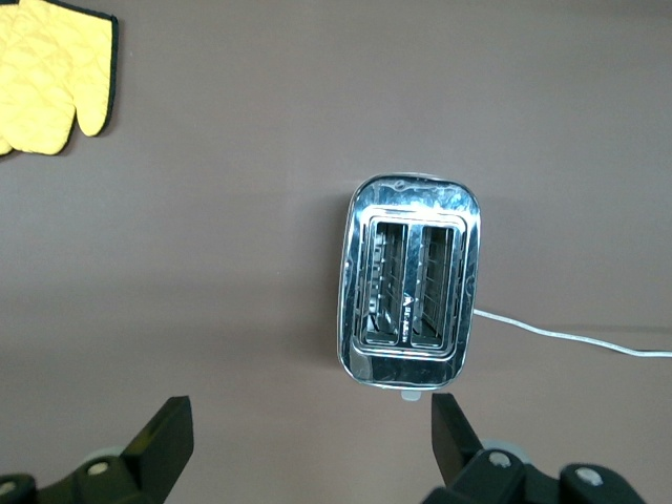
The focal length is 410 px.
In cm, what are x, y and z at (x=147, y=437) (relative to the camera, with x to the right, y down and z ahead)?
(-5.7, 5.5, 12.0)

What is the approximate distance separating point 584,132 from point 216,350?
66.8 cm

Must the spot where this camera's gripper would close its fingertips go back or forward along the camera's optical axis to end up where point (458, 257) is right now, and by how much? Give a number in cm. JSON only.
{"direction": "forward", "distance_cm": 29.4}

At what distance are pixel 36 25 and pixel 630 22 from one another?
0.90 meters

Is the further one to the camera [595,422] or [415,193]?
[595,422]

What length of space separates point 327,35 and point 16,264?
602 mm

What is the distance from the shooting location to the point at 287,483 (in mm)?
656

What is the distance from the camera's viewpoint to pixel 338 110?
2.041 ft

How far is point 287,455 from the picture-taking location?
0.65m

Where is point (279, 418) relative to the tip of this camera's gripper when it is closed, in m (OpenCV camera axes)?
(-0.083, 0.205, 0.486)

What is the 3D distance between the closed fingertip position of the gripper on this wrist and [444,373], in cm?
33.8

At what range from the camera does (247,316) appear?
639 millimetres

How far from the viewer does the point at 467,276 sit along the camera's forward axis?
1.504 feet

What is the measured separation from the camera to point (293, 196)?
2.064ft

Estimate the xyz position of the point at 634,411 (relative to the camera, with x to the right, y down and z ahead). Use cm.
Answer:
(47.9, 25.5, 65.1)

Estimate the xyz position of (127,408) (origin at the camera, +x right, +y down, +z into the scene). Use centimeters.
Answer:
(-33.9, 25.0, 64.8)

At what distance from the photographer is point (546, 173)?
2.064ft

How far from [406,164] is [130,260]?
456 mm

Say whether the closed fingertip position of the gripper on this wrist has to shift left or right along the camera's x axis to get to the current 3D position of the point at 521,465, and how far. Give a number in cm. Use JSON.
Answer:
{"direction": "right", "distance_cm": 5.7}

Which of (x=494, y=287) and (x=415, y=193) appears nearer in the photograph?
(x=415, y=193)

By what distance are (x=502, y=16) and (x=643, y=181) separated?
0.34m

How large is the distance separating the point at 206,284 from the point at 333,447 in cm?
33.3

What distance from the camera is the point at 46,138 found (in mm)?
620

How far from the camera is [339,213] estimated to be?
2.068 ft
